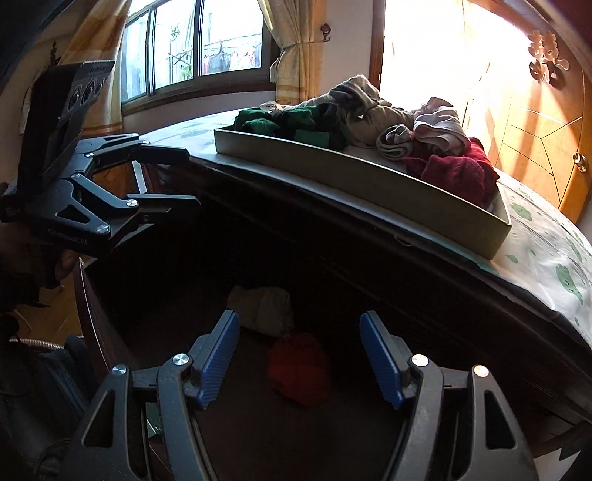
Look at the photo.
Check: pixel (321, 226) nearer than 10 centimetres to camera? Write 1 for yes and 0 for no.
0

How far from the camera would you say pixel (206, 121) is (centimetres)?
It's roughly 46.5 centimetres from the lens.

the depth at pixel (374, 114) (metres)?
Looks like 0.251 metres.

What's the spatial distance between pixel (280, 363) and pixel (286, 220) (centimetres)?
Straight line: 13.3 centimetres.

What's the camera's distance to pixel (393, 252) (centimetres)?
Looks like 13.5 centimetres.

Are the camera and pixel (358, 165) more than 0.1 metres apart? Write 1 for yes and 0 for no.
1

